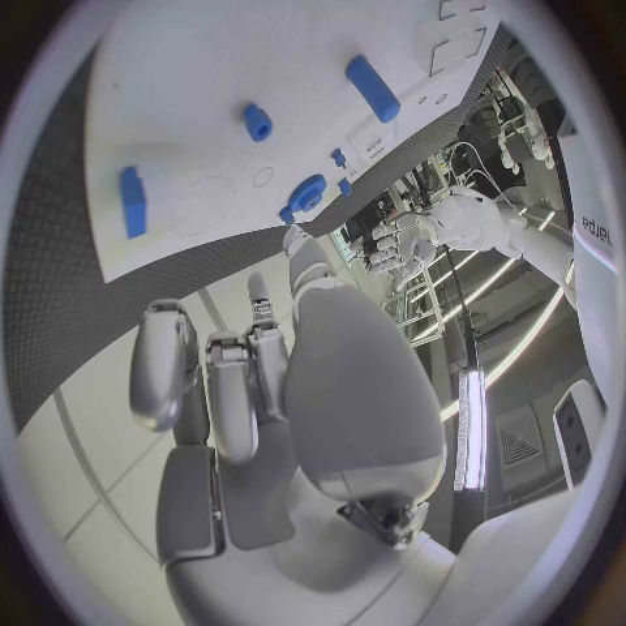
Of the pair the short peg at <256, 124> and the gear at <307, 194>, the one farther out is the gear.
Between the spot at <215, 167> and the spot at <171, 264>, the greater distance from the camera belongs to the spot at <171, 264>.
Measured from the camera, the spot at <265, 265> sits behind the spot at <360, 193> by 28.9 inches.
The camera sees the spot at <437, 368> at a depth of 93.0 inches.
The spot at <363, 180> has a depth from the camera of 14.0 inches.
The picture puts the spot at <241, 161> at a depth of 4.4 inches.
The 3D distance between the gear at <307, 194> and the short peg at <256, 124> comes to 6.2 inches.
